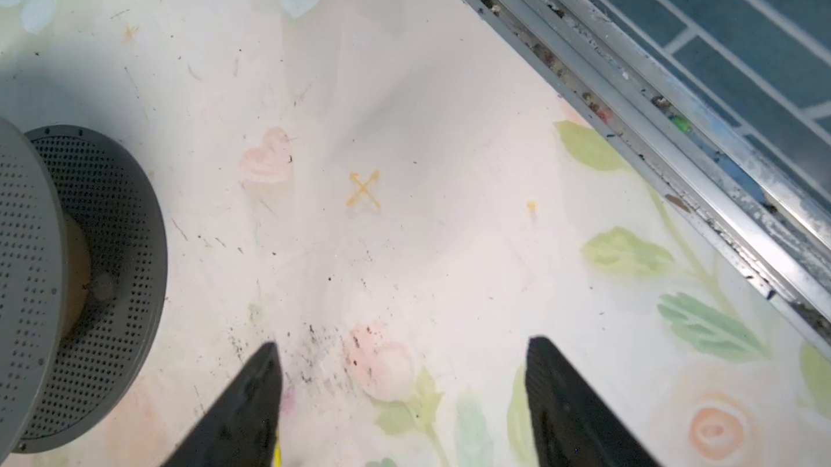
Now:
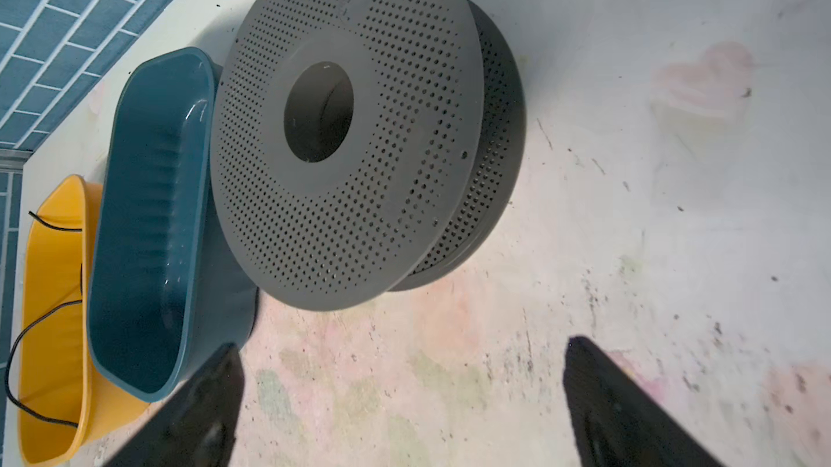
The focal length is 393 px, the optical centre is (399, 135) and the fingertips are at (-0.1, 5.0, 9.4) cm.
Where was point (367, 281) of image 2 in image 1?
out of view
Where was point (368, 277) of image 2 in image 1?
out of view
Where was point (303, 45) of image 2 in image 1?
out of view
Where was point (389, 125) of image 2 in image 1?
out of view
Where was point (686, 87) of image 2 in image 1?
[258, 164]
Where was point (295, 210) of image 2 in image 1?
out of view
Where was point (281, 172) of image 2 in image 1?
out of view
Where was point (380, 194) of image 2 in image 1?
out of view
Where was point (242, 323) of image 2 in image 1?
out of view
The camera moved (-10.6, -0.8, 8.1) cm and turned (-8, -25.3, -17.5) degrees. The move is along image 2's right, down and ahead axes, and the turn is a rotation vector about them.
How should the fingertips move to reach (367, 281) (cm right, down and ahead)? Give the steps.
Match in image 1: out of view, so can't triangulate
Depth ≈ 18.7 cm
Right of the camera ≈ -1.5 cm
Down from the camera ≈ 6.5 cm
From the fingertips = (right, down, depth) - fingertips = (-1.5, 6.5, 18.7) - (-0.1, 5.0, 9.4) = (-1.4, 1.5, 9.3) cm
If I closed now, would that point be between the fingertips? no
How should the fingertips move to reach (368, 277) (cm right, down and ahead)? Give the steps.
Match in image 1: out of view, so can't triangulate
Depth ≈ 18.7 cm
Right of the camera ≈ -1.5 cm
Down from the camera ≈ 6.3 cm
From the fingertips = (right, down, depth) - fingertips = (-1.5, 6.3, 18.7) - (-0.1, 5.0, 9.4) = (-1.4, 1.3, 9.3) cm
If I closed now, would that point be between the fingertips? no
